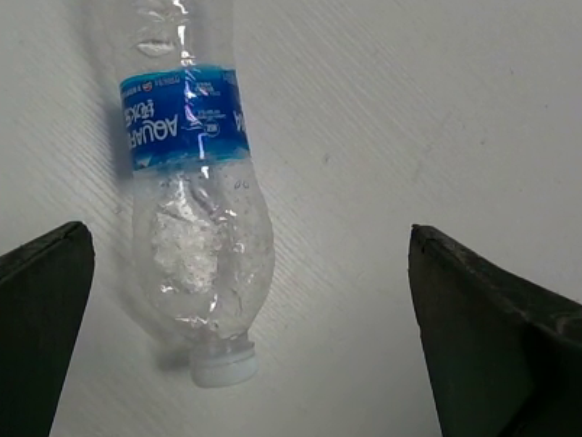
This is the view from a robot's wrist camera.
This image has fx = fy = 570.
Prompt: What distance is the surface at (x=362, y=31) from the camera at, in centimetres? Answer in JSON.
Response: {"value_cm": 35.5}

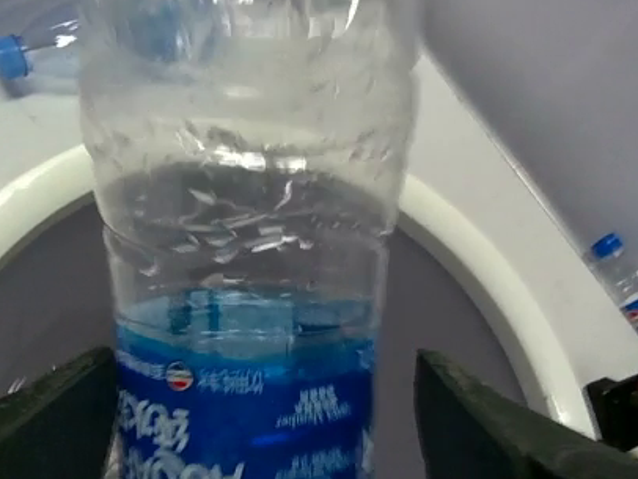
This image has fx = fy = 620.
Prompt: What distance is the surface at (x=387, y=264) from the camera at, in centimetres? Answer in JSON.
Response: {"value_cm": 28.1}

